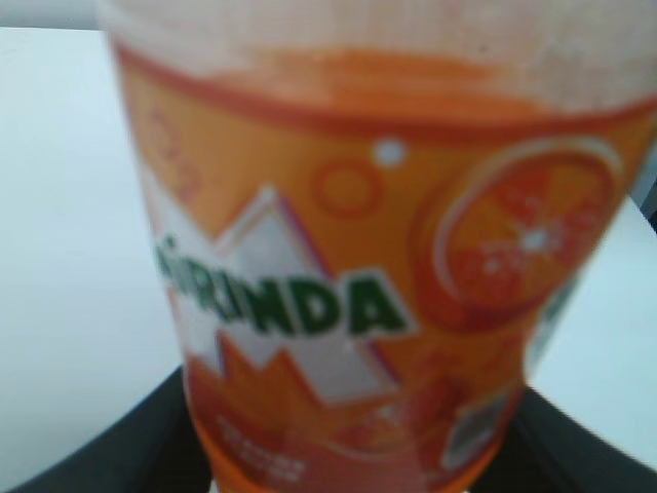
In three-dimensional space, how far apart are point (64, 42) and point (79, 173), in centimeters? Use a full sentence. The distance of point (64, 42) from point (79, 173) is about 20.5 cm.
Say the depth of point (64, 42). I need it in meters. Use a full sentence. From where the picture was taken, point (64, 42) is about 0.435 m away.
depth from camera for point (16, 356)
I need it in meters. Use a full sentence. The depth of point (16, 356) is 0.198 m.
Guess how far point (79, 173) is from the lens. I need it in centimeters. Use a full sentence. Point (79, 173) appears at a camera distance of 29.5 cm.
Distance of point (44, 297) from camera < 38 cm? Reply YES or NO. YES
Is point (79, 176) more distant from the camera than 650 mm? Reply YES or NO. NO
